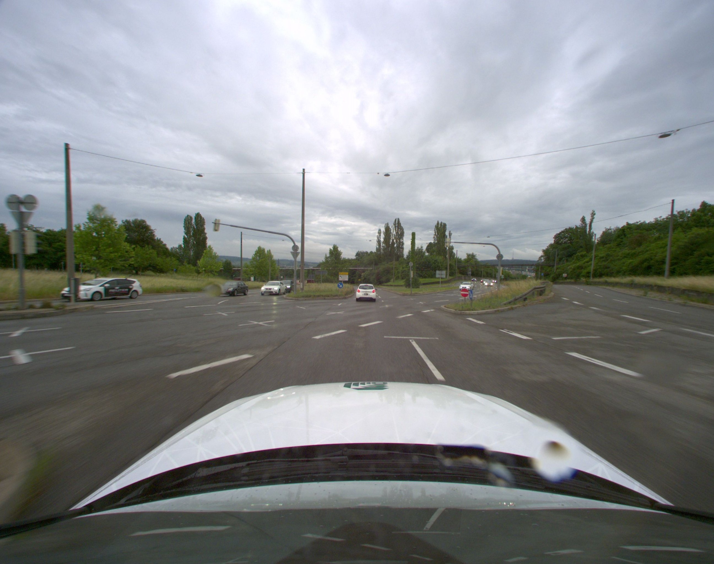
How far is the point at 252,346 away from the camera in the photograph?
6249 millimetres

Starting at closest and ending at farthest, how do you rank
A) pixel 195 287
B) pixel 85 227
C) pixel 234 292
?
1. pixel 234 292
2. pixel 85 227
3. pixel 195 287

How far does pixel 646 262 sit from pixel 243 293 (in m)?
60.0

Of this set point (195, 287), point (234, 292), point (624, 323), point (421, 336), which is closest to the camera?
point (421, 336)

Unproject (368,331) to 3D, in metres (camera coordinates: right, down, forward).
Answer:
(0.21, 1.59, 8.37)

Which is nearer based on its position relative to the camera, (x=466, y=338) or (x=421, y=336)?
(x=466, y=338)

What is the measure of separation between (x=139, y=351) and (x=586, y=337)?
434 inches

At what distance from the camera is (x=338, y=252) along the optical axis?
65.9m

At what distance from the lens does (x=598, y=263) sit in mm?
67904

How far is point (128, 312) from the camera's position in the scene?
11.3 m

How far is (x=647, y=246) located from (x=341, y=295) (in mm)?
62648

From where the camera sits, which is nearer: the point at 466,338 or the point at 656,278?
the point at 466,338

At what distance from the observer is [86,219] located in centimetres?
2592

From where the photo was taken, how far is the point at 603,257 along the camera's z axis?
219ft

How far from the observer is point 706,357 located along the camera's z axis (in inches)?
210

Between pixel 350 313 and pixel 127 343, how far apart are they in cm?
909

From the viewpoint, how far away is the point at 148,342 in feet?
20.6

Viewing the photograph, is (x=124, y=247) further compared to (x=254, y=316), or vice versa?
(x=124, y=247)

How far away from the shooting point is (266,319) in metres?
10.8

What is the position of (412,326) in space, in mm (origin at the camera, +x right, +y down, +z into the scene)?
(1853, 1648, 9735)

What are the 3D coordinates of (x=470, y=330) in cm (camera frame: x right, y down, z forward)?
(354, 162, 876)

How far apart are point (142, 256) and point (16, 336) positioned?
213 ft

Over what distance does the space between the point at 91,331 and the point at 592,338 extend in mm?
13728
